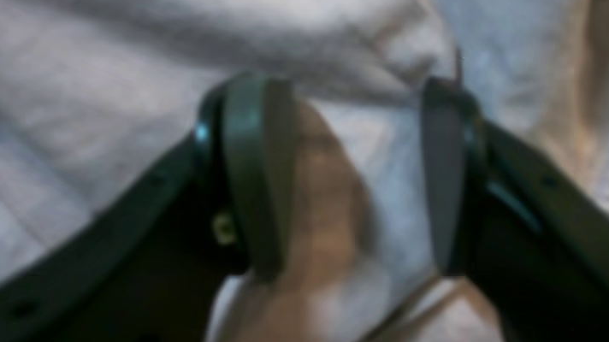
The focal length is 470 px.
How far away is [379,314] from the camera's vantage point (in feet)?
0.36

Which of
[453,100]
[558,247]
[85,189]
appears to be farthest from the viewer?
[85,189]

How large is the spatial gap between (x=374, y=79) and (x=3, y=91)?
3.35 inches

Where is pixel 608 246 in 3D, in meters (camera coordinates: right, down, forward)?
(0.040, 0.010, 0.058)

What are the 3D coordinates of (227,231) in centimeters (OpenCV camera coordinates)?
(-1.4, 1.1, 9.3)

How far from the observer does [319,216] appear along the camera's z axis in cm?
11.3

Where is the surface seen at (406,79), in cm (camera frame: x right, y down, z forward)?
(2.4, -2.1, 10.5)

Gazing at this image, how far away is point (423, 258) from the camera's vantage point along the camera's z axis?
0.11 meters

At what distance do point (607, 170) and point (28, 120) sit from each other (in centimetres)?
13.8

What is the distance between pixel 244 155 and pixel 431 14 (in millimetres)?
55

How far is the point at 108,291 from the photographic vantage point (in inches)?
2.48

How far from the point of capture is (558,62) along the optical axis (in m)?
0.10

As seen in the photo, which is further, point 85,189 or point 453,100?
point 85,189

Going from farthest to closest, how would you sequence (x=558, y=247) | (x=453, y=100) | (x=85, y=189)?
(x=85, y=189)
(x=453, y=100)
(x=558, y=247)

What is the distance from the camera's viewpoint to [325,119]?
0.366 feet

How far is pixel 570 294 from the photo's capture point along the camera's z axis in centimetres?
6.1

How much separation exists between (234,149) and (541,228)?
51 millimetres

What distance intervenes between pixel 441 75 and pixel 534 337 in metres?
0.06

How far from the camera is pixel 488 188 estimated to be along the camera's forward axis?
0.259 ft

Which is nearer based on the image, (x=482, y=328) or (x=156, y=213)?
(x=156, y=213)

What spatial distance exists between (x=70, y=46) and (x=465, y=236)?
0.10m

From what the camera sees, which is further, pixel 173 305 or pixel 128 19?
pixel 128 19

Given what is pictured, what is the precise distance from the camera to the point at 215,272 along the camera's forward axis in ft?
0.32
